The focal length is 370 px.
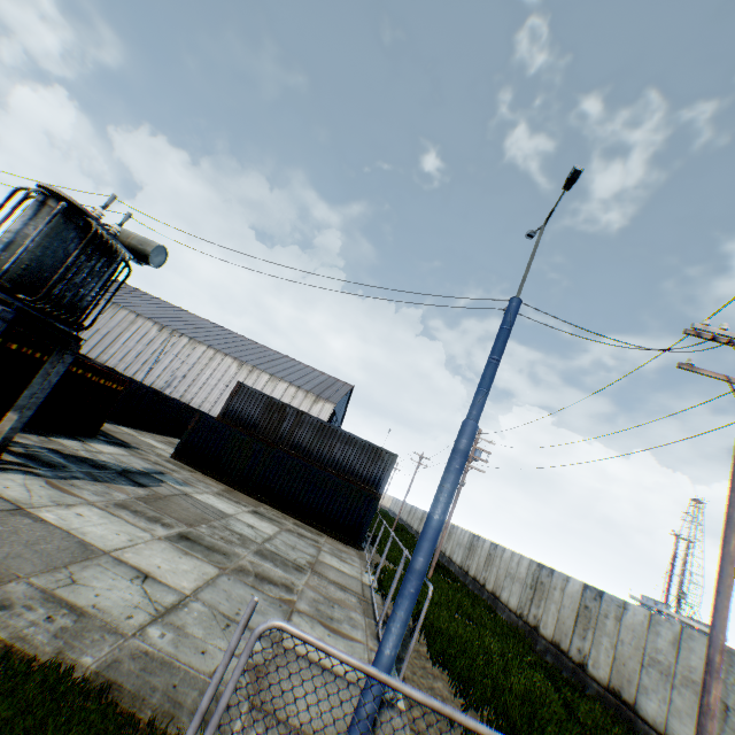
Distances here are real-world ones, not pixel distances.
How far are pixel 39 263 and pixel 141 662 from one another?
29.6ft

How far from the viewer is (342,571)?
1464 centimetres

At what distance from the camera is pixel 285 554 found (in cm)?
1327

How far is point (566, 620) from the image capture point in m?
15.8

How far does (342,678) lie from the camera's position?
6.98 meters

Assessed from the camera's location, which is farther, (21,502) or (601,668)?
(601,668)

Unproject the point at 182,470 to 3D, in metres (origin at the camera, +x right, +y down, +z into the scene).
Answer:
(-9.89, 5.48, 19.59)

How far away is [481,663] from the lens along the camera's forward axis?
1089cm

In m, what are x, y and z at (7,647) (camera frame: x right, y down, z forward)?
(-4.43, 3.44, 4.52)

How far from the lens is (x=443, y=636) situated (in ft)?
40.3

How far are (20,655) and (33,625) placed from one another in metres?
0.34

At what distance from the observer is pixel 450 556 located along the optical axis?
32969mm

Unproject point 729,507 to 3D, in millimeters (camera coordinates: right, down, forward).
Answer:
(6524, 2512, 6617)

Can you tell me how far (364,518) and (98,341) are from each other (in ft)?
161

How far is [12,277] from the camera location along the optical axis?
852 cm

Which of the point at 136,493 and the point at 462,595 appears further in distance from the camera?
the point at 462,595

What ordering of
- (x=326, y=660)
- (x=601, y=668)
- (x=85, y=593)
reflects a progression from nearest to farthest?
(x=85, y=593)
(x=326, y=660)
(x=601, y=668)

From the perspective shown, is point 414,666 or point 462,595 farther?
point 462,595

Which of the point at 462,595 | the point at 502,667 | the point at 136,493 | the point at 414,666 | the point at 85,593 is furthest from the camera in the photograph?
the point at 462,595

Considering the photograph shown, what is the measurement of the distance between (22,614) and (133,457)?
547 inches

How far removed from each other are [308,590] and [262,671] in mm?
4876

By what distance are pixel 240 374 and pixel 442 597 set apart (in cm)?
4129

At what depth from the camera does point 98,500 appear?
1001cm
